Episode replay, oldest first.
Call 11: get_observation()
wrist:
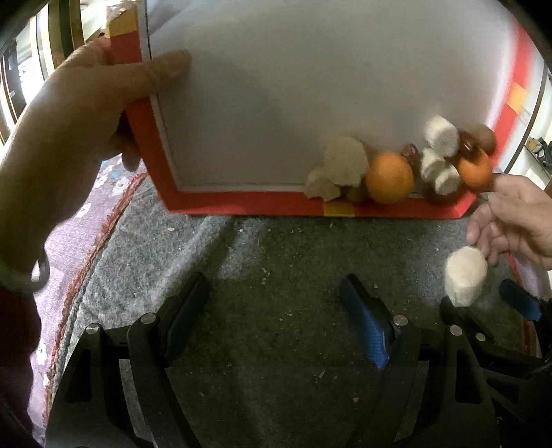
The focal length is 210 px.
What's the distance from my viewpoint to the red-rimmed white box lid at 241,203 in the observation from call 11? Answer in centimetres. 14.2 cm, roughly.
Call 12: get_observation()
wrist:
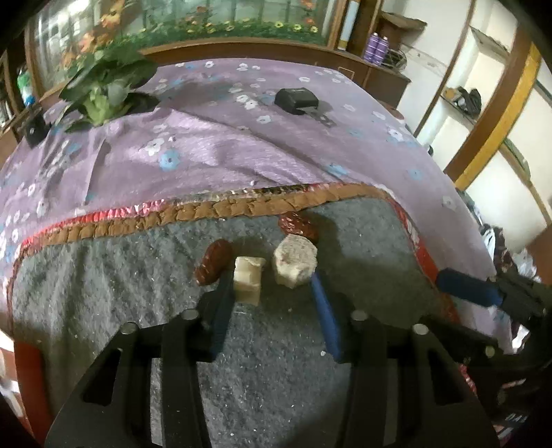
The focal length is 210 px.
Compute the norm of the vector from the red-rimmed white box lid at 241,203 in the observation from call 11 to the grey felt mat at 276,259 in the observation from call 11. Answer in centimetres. Around 4.4 cm, point to point.
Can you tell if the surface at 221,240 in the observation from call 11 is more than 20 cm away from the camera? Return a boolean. false
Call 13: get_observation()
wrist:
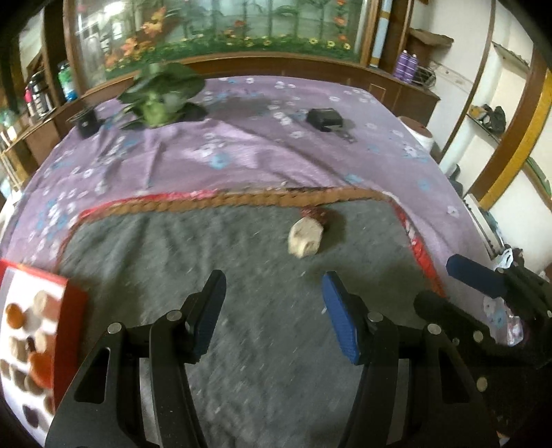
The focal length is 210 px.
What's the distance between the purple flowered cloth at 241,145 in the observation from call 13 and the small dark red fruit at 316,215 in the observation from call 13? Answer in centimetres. Best guess: 12.8 cm.
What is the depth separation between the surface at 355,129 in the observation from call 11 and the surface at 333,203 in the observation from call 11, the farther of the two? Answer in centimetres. By about 3.9 cm.
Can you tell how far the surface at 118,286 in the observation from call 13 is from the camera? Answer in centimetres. 14.2 cm from the camera.
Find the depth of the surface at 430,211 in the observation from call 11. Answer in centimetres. Around 14.4 cm.
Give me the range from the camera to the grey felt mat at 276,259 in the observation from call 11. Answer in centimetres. The grey felt mat at 276,259 in the observation from call 11 sits about 12.8 cm away.
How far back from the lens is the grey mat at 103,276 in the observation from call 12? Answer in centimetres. About 10.6 cm from the camera.
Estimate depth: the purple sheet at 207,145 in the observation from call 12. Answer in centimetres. About 17.7 cm.
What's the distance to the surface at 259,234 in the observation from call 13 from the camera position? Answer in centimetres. The camera is 18.4 cm from the surface at 259,234 in the observation from call 13.
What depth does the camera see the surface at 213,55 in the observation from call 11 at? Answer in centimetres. Around 7.3 cm.
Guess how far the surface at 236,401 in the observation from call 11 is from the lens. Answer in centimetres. Roughly 7.7 cm from the viewpoint.
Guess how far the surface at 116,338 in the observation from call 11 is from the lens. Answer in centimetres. Depth: 6.1 cm.
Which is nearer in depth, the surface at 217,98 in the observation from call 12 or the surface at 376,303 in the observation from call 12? The surface at 376,303 in the observation from call 12 is closer.
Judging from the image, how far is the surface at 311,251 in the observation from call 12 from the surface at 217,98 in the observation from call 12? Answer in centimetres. It's about 26.5 cm.
